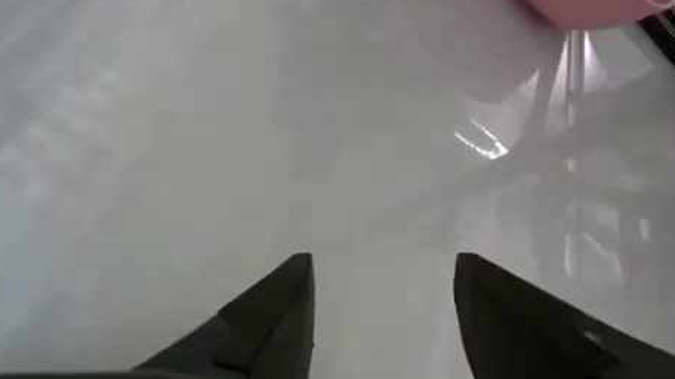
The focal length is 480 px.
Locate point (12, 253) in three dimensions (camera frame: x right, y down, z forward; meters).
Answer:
(-0.087, 0.017, 0.127)

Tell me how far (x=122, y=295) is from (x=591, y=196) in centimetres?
31.8

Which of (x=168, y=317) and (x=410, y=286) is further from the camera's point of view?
(x=410, y=286)

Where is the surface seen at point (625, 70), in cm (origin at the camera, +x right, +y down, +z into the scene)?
(28.5, -11.8, 47.1)

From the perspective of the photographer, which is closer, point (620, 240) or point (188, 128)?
point (188, 128)

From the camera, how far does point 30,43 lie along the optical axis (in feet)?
0.486

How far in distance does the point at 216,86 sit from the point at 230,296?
3.13 inches

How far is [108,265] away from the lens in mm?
140

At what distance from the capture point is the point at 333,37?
0.232 meters

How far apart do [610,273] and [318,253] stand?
0.789 feet

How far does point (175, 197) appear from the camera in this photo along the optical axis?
0.521ft

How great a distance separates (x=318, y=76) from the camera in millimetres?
217

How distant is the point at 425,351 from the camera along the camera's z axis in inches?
7.90

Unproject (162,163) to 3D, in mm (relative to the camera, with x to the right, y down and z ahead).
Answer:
(-59, -9, 160)

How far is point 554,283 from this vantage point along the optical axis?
0.910 feet

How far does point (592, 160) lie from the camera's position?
0.361 meters

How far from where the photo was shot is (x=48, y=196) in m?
0.137

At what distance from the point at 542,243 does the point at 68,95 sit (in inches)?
9.94

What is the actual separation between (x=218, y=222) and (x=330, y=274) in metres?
0.048

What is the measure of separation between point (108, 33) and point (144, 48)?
12mm

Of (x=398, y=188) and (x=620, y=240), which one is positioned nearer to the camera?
(x=398, y=188)

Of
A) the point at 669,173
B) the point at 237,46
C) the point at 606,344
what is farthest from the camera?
the point at 669,173

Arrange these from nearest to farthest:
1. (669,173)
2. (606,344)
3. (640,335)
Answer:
(606,344) < (640,335) < (669,173)
